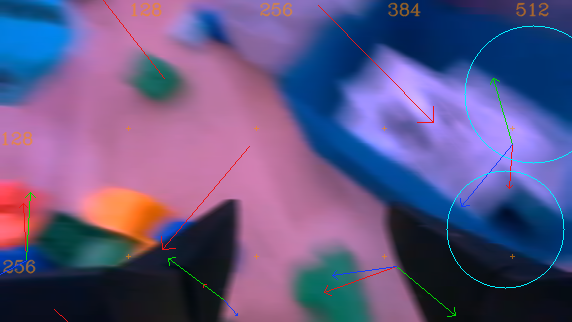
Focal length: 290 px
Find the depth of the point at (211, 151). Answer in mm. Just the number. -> 273
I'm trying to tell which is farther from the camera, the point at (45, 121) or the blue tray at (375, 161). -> point at (45, 121)
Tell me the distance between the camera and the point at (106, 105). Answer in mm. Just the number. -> 343
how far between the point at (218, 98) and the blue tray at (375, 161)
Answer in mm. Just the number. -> 195
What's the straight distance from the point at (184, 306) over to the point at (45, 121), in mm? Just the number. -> 408
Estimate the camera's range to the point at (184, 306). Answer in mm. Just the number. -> 61
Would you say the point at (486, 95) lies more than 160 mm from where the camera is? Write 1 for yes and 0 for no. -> 1
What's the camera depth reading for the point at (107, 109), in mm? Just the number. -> 338
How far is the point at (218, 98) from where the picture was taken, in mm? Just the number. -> 310
